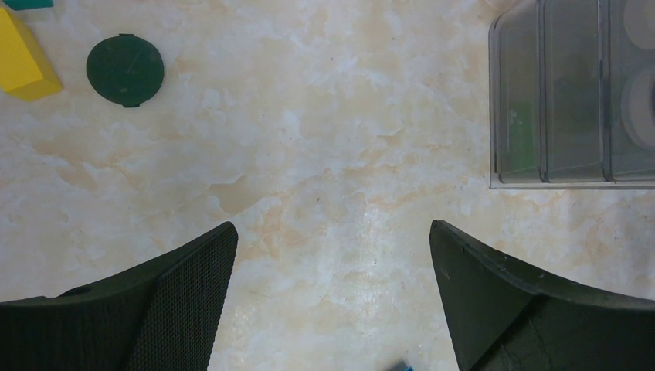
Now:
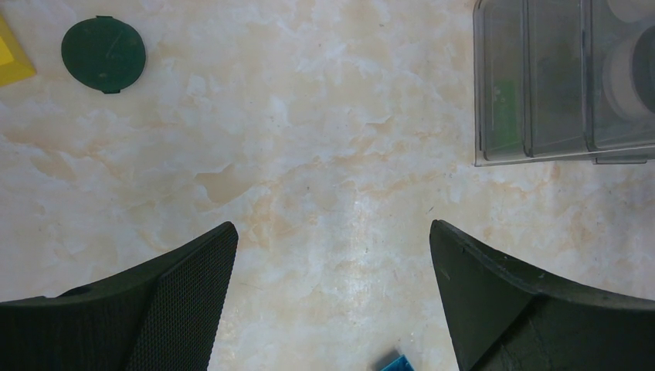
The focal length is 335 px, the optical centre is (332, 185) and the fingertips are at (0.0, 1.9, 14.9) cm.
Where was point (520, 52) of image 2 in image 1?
[536, 70]
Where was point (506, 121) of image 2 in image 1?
[522, 144]
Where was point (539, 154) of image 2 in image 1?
[555, 179]
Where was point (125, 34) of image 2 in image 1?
[145, 51]
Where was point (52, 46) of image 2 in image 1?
[78, 63]
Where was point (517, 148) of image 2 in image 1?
[532, 172]
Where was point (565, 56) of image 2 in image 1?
[582, 74]
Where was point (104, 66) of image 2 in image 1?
[125, 82]
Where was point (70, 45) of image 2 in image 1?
[94, 62]
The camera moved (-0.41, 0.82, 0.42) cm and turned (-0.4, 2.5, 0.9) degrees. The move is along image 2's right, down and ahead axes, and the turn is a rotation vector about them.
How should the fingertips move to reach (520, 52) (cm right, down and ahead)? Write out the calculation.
Same point in image 1: (536, 70)
Lens distortion: too large to triangulate
Depth: about 28.9 cm
Right of the camera: about 16.5 cm
Down from the camera: about -11.7 cm
From the fingertips = (right, down, depth) - fingertips = (16.5, -11.7, 28.9) - (0.0, 1.9, 14.9) = (16.5, -13.6, 14.0) cm
Would the fingertips close on that exact spot? no
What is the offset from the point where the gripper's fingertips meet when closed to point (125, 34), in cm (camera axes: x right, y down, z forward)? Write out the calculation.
Same point in image 1: (145, 51)
Lens distortion: small
Without the rotation = (145, 51) rotated by (0.4, -2.5, -0.9) degrees = (123, 48)
Disparity in y = 48 - 34 = 14 px
Pixels from centre = 48 - 185 = -137 px
Depth = (focal length * move down - pixels from centre * move ahead) / disparity = (335 * 0.82 - (-137) * 0.42) / 14 = (274.7 - (-57.54)) / 14 = 332.24 / 14 = 23.7 cm
Right of the camera: about -14.9 cm
Down from the camera: about -10.8 cm
From the fingertips = (right, down, depth) - fingertips = (-14.9, -10.8, 23.7) - (0.0, 1.9, 14.9) = (-14.9, -12.7, 8.8) cm
Would the fingertips close on that exact spot? no
